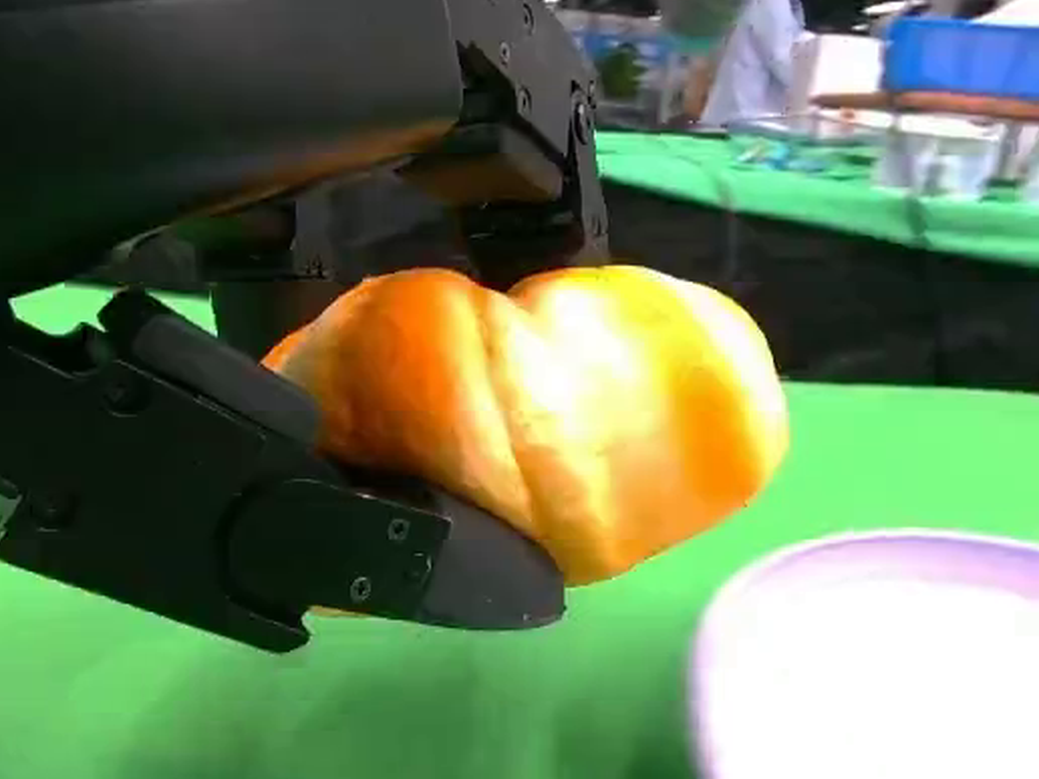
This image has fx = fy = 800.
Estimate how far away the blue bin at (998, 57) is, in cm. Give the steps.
Actual span ~ 7.1 cm
Opposite edges: (996, 96), (1001, 25)
Apparent span = sqrt((1001 - 996)**2 + (96 - 25)**2) = 71 px
Distance from the camera = focal length * actual span / apparent span = 800 * 7.1 / 71 = 80.0 cm
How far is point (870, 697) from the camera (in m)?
0.201
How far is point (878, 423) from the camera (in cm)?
41.4
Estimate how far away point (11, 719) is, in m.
0.183
